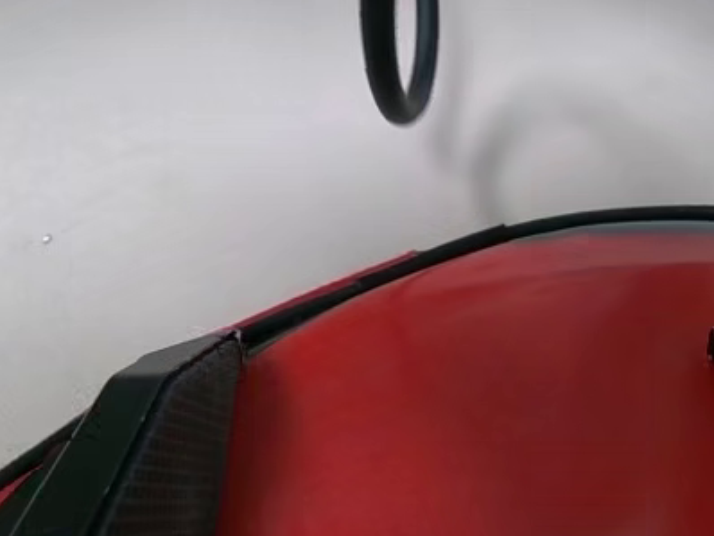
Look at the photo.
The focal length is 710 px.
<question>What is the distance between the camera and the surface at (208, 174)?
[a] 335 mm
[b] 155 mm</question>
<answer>[b] 155 mm</answer>
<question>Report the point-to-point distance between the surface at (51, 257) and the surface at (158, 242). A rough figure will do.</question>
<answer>21 mm</answer>
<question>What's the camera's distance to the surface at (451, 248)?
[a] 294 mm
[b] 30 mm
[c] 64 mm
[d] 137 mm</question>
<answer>[d] 137 mm</answer>
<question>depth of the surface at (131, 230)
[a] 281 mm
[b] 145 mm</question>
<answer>[b] 145 mm</answer>
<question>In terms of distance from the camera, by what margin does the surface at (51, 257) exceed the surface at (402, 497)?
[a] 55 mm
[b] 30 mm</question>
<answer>[a] 55 mm</answer>
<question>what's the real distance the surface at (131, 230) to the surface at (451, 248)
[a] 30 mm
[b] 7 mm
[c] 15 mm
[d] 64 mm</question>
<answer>[d] 64 mm</answer>
